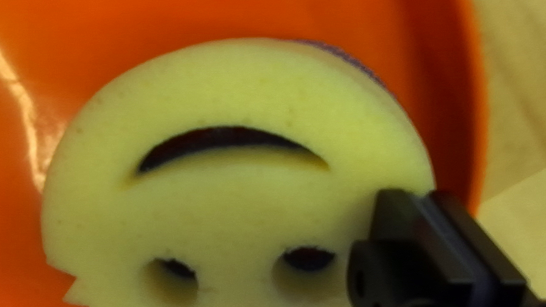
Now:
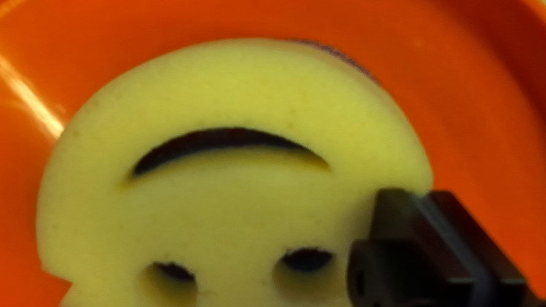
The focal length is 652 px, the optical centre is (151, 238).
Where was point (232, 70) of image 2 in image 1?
moved
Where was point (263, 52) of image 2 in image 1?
moved
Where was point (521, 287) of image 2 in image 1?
on the gripper
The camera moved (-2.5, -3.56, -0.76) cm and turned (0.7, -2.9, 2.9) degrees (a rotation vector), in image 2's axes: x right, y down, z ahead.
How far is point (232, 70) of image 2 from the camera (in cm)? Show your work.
Match in image 1: it moved, so can't triangulate
Depth ≈ 14.1 cm
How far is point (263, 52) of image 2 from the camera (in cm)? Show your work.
Match in image 1: it moved, so can't triangulate
Depth ≈ 14.0 cm
